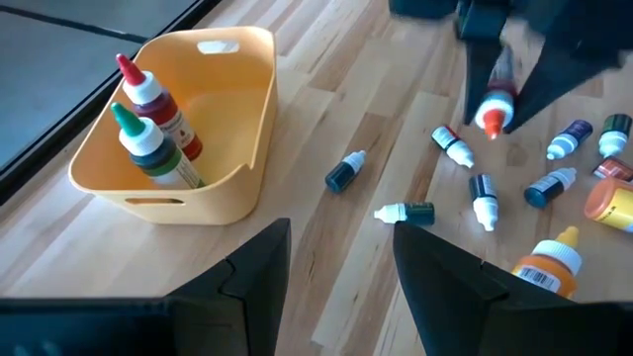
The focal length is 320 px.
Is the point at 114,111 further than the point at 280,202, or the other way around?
the point at 280,202

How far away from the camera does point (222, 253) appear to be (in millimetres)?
282

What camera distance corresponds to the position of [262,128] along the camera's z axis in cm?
29.3

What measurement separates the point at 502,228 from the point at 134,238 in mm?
330

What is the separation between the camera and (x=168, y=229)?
302 millimetres

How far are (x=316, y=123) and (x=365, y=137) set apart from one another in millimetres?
59

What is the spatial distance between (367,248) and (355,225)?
0.023 metres

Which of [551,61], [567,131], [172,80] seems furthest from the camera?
[172,80]

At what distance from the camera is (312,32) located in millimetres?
455

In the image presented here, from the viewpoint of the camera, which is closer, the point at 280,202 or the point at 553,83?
the point at 553,83

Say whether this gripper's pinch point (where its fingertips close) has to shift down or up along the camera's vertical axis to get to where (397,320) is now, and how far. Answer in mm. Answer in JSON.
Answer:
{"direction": "down", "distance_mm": 84}

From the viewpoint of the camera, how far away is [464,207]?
281 mm

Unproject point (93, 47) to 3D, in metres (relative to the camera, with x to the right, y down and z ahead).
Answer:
(-1.592, -0.948, 2.241)

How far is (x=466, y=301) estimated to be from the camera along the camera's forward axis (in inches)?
2.62

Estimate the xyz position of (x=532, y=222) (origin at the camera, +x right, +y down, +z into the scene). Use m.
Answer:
(0.179, 0.034, 0.266)

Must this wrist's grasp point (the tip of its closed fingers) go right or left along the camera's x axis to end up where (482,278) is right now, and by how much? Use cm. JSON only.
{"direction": "right", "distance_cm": 2.5}

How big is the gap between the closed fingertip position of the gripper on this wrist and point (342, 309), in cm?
15.7

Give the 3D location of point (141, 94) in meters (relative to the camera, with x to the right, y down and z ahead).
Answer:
(-0.150, -0.075, 0.271)

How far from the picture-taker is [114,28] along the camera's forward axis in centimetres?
237.2

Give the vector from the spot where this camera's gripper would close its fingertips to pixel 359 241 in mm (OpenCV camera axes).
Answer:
(25, 32, 165)

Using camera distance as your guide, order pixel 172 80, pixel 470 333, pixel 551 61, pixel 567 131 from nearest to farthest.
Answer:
pixel 470 333 < pixel 551 61 < pixel 567 131 < pixel 172 80

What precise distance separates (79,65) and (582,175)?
273.1cm

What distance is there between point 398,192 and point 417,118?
0.097 meters

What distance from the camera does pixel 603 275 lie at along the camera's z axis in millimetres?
237

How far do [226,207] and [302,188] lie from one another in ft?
0.249

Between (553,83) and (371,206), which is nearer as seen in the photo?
(553,83)

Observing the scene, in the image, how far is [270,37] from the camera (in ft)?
1.063
